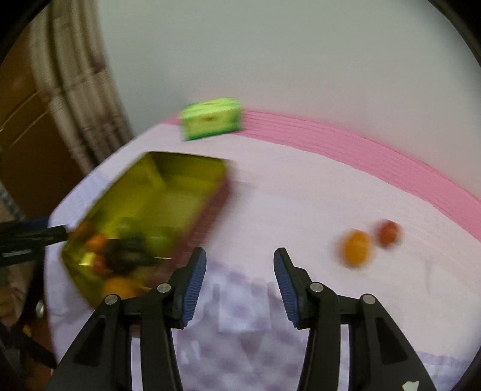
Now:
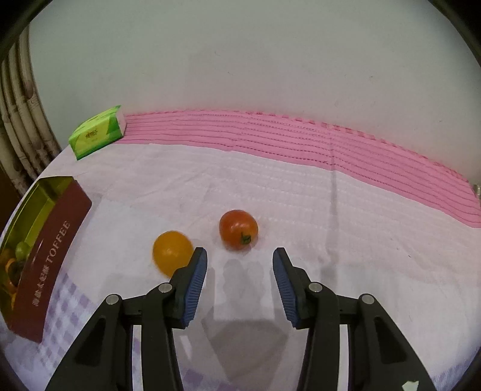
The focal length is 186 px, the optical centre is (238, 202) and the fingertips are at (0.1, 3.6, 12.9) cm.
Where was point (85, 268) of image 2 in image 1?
[249, 256]
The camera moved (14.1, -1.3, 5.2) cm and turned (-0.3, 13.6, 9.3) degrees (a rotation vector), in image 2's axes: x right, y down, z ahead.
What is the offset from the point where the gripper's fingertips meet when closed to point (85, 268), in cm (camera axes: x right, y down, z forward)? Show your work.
In image 1: (249, 256)
Lens distortion: too large to triangulate
Depth by eye ~ 13.9 cm
Right of the camera ~ -16.5 cm
Down from the camera ~ 7.1 cm
From the fingertips = (right, down, depth) - fingertips = (-16.5, 7.1, 13.9) - (0.1, 3.6, 12.9) = (-16.6, 3.5, 1.0) cm
If I closed now, would that point be between the fingertips? no
